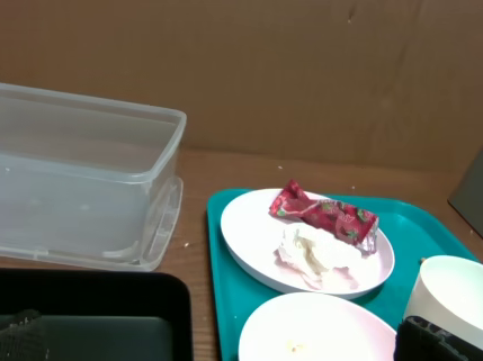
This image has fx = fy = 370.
By how much should the gripper move forward to bring its tips level with the black tray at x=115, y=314? A rough figure will do. Tell me briefly.
Answer: Approximately 15 cm.
How far is the black tray laterally from where the fingertips are? A rough figure will do. Tell me briefly.
Answer: 9 cm left, approximately.
